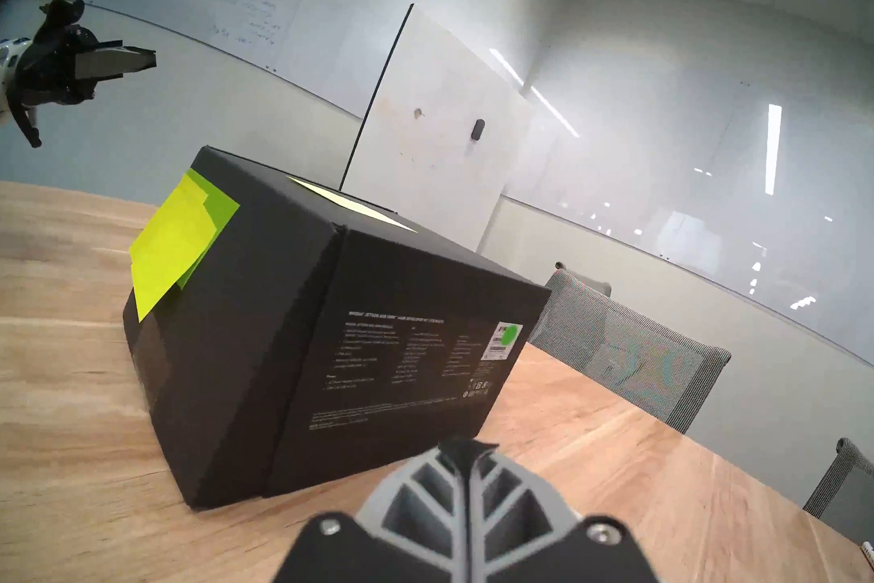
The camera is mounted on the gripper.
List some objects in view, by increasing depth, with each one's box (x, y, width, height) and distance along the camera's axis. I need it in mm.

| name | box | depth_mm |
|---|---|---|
| black cardboard box | [123, 147, 426, 361] | 175 |
| yellow sticky note | [129, 175, 87, 146] | 239 |
| gray mesh chair | [529, 268, 202, 165] | 795 |
| whiteboard | [341, 6, 190, 245] | 2203 |

